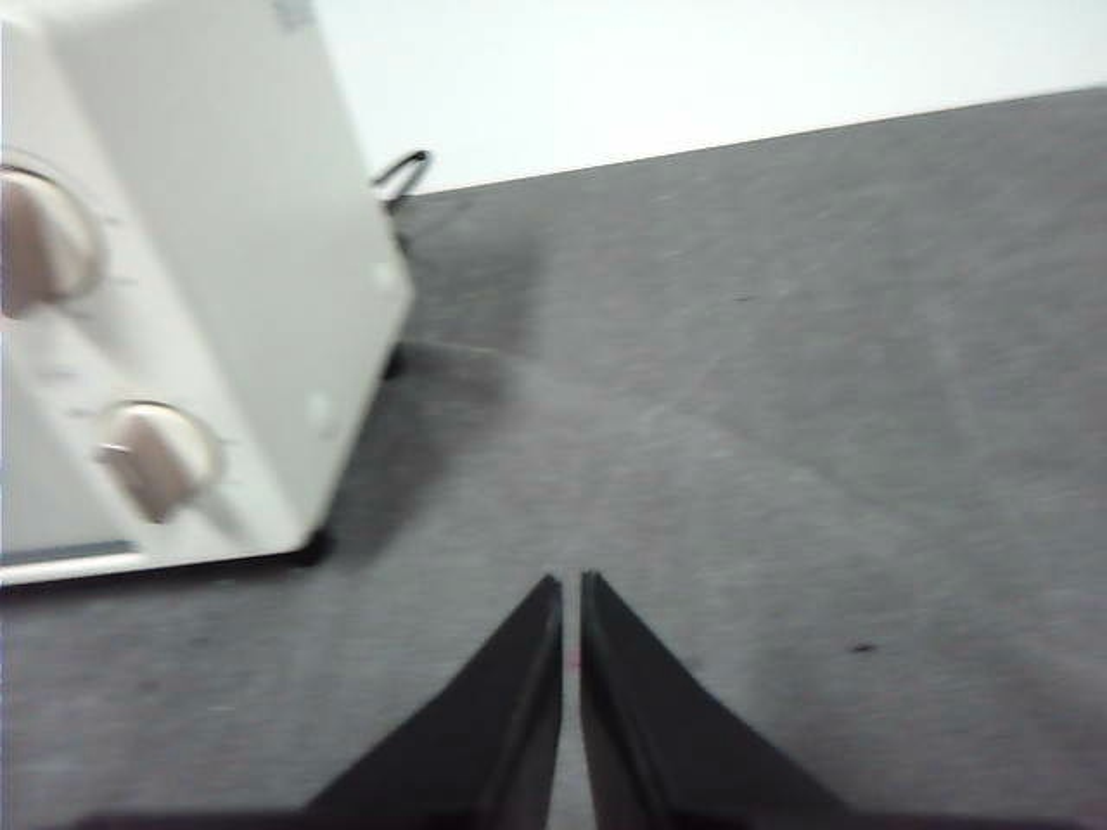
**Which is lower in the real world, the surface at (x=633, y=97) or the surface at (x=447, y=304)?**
The surface at (x=447, y=304)

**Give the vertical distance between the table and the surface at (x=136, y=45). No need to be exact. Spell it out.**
Seven inches

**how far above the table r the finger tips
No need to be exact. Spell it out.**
Four inches

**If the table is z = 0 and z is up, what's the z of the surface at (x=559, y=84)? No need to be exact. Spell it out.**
Three inches

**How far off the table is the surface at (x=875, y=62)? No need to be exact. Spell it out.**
Two inches

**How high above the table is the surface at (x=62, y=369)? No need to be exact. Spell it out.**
Four inches

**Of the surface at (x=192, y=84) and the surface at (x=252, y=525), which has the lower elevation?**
The surface at (x=252, y=525)

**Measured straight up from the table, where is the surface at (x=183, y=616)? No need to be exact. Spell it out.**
Zero inches

